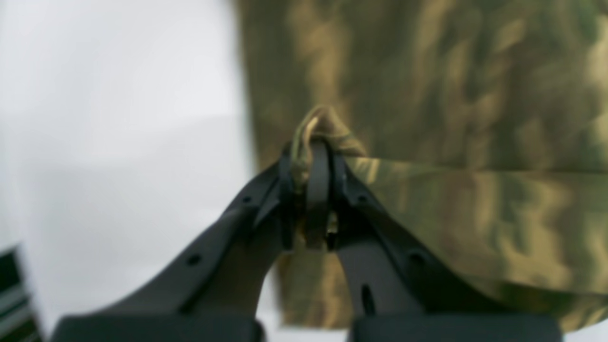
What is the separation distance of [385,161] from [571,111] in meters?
0.097

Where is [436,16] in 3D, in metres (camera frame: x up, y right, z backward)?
(0.082, 0.067, -0.134)

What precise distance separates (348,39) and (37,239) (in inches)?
13.04

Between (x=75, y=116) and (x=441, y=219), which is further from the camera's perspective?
(x=75, y=116)

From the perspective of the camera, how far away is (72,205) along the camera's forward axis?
0.742ft

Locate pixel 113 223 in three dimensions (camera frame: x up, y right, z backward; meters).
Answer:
(-0.043, -0.167, -0.218)

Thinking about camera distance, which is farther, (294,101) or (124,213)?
(124,213)

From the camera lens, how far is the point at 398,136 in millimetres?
148

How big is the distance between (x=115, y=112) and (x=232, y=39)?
0.113 meters

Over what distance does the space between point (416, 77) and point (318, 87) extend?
0.176 ft

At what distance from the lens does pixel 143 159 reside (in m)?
0.199

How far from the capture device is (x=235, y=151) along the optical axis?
17.8cm

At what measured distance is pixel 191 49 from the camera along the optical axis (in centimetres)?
17.3

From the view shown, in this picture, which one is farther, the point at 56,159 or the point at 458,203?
the point at 56,159

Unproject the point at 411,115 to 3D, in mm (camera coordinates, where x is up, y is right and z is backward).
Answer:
(33, 57, -145)

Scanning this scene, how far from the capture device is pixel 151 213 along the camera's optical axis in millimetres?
205

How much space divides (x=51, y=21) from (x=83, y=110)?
7.6cm

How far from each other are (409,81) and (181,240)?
0.196 m

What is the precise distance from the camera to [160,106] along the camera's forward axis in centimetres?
18.7

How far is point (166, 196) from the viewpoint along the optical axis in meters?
0.199

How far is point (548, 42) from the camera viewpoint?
5.02 inches
